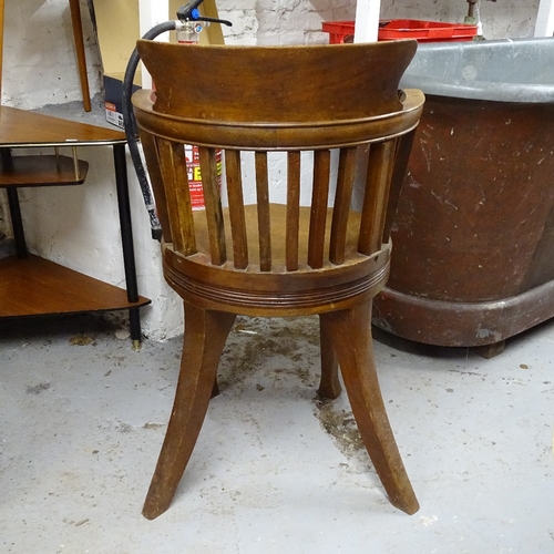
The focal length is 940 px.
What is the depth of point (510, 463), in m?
2.028
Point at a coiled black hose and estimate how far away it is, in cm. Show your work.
Position in the image: (131, 125)
Opposite edges: (144, 34), (155, 238)
Size in pixels = √((155 − 144)² + (238 − 34)²) = 204 px
Physical size ≈ 42.0 cm
Distance = focal length × physical size / size in pixels = 940 × 42.0 / 204 = 193.5 cm
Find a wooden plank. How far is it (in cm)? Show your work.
Position in the image: (319, 208)
Opposite edges: (315, 268), (322, 150)
Size in pixels = √((322 − 315)² + (268 − 150)²) = 118 px
Physical size ≈ 20.3 cm
Distance = focal length × physical size / size in pixels = 940 × 20.3 / 118 = 161.7 cm
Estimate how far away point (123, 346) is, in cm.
246.7
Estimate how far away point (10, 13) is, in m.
2.398
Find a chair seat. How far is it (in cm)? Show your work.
Position in the image: (278, 279)
Opposite edges: (165, 270), (387, 270)
Size in pixels = 387 − 165 = 222 px
Physical size ≈ 39.9 cm
Distance = focal length × physical size / size in pixels = 940 × 39.9 / 222 = 168.9 cm
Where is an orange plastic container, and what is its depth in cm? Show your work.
Position in the image: (403, 30)
Opposite edges: (322, 29), (476, 31)
Size in pixels = √((476 − 322)² + (31 − 29)²) = 154 px
Physical size ≈ 45.7 cm
Distance = focal length × physical size / size in pixels = 940 × 45.7 / 154 = 278.9 cm
